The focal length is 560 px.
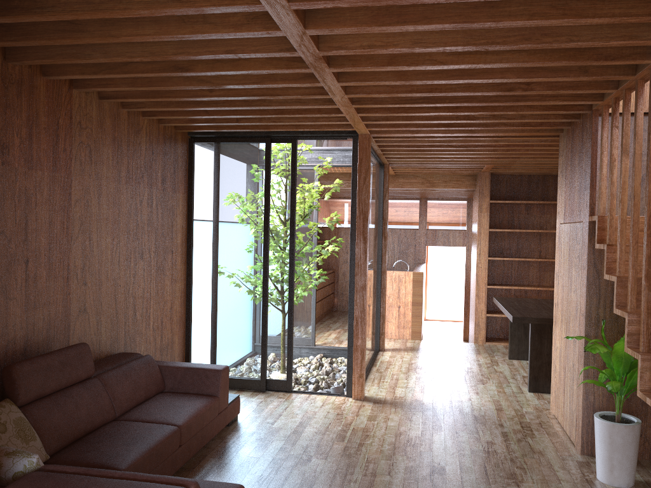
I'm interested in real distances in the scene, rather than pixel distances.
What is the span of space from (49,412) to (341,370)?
3.97 m

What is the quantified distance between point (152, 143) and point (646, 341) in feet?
12.0

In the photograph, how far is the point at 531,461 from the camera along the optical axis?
3.63 meters

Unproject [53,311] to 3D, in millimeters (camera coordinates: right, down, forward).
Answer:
(-1672, 380, 3353)

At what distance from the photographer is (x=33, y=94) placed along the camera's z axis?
313cm

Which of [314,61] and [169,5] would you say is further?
[314,61]

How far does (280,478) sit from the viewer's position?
329 centimetres

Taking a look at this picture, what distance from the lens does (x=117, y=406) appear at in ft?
11.1

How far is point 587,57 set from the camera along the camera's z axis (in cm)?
270

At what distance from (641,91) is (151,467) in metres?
3.24

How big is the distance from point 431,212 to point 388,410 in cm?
600

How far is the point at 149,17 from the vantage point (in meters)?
2.49

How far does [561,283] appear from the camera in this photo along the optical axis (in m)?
4.45

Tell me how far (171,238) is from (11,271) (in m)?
1.88

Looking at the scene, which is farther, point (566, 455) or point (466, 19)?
point (566, 455)

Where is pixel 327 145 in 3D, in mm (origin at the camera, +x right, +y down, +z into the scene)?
(-88, -1264, 7024)

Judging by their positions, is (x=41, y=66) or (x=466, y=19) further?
(x=41, y=66)

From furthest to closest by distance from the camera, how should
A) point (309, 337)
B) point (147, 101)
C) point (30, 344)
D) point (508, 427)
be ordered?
point (309, 337), point (508, 427), point (147, 101), point (30, 344)

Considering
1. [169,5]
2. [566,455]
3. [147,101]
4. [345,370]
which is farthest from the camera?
[345,370]

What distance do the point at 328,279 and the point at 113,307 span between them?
5924 mm

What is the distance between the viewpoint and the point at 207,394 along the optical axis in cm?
391

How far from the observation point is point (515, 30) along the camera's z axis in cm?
249

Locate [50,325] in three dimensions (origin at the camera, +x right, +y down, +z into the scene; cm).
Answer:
(-168, 46, 333)
